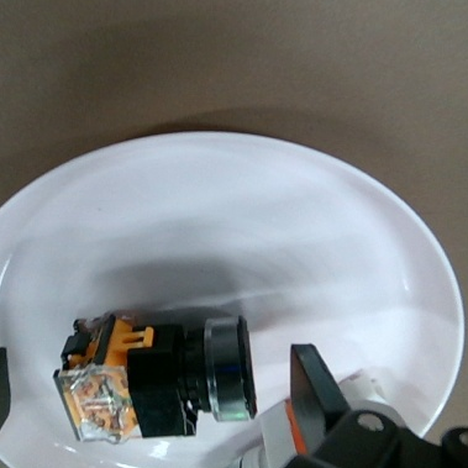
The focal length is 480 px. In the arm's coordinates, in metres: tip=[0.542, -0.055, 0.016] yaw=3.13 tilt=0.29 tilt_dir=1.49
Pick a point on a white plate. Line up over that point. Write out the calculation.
White plate: at (258, 227)
Spot straight below the gripper: (149, 353)
Error right in the image ≈ 0.039 m
Error up in the image ≈ 0.038 m
Image right, in the arm's axes = (cos(yaw), sin(yaw)) = (cos(3.13), sin(3.13)) = (-1.000, 0.012)
Image up, in the arm's axes = (-sin(yaw), cos(yaw)) = (-0.012, -1.000)
Move = error right * image right + error up * image up = 0.039 * (-1.000, 0.012) + 0.038 * (-0.012, -1.000) = (-0.039, -0.038) m
Goal = tip + move = (0.542, -0.055) + (-0.039, -0.038) = (0.503, -0.093) m
Distance to move = sqrt((-0.039)^2 + (-0.038)^2) = 0.054 m
Lined up before the move (within 0.02 m)? 0.054 >= 0.02, so no
